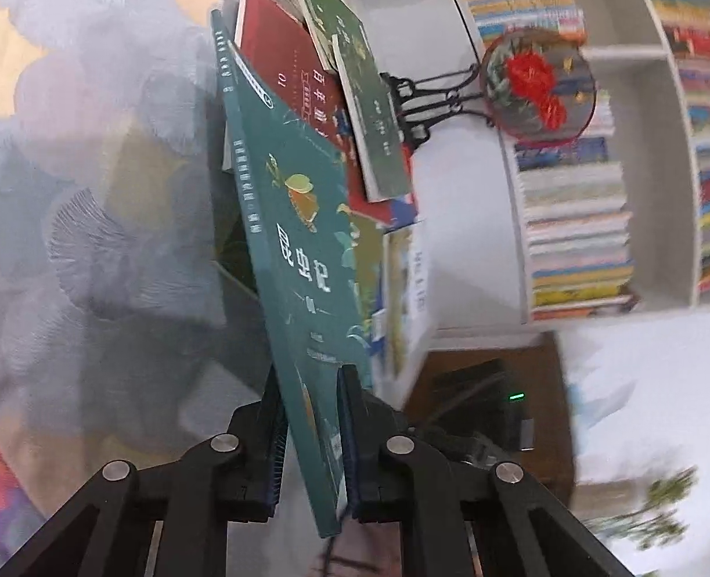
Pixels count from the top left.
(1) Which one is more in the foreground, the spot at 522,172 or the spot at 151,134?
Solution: The spot at 151,134
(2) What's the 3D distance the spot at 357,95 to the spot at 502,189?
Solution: Approx. 37.8 cm
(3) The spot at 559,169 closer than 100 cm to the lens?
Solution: Yes
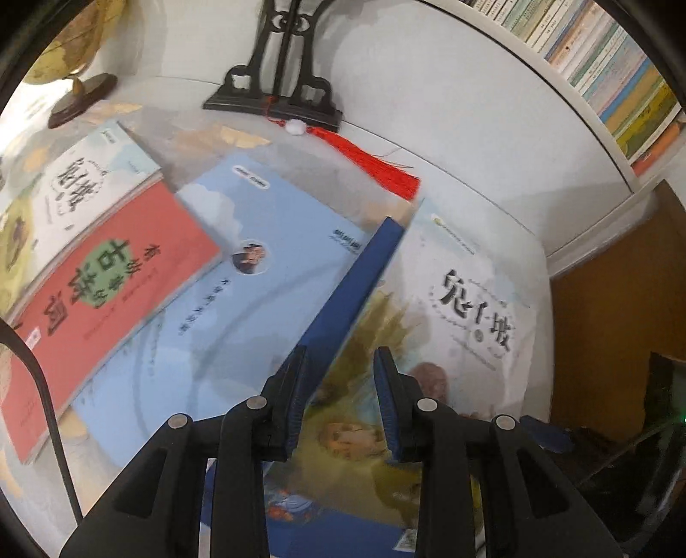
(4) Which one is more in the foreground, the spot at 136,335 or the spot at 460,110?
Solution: The spot at 136,335
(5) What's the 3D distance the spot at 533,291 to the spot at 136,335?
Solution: Approx. 37.6 cm
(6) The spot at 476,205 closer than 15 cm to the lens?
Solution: No
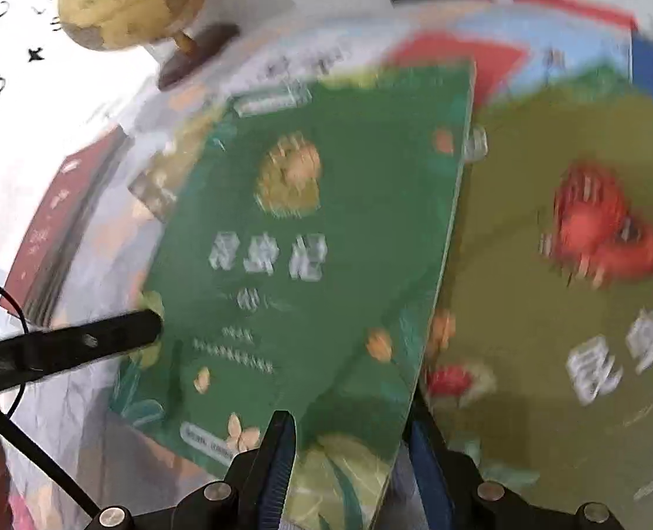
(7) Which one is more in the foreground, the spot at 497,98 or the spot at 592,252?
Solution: The spot at 592,252
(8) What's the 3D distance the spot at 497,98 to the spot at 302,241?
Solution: Approx. 13.4 cm
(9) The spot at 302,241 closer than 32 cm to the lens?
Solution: Yes
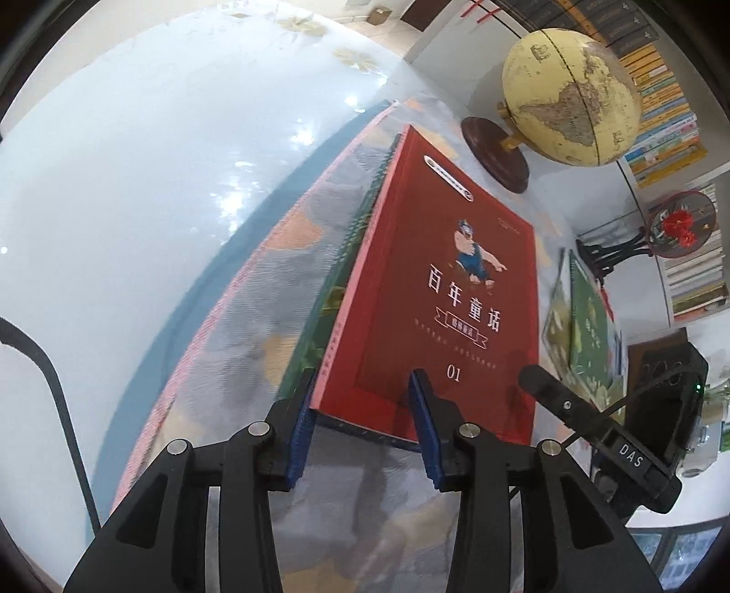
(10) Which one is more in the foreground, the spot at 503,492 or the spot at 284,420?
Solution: The spot at 503,492
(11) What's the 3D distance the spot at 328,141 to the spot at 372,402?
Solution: Approx. 19.6 cm
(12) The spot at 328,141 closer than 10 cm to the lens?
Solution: No
